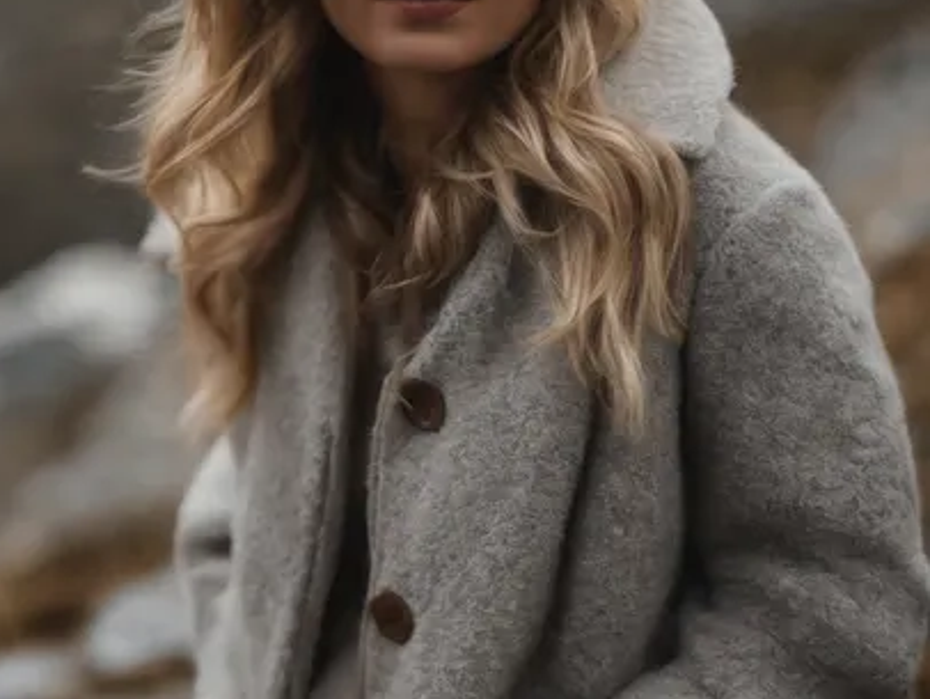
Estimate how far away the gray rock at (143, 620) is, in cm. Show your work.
Edges: (81, 646), (189, 613)
True span ≈ 23.1 cm
Apparent span = √((189 - 81)² + (646 - 613)²) = 113 px
Focal length ≈ 1600 px
Distance from the camera = focal length · true span / apparent span = 1600 · 23.1 / 113 = 327.1 cm
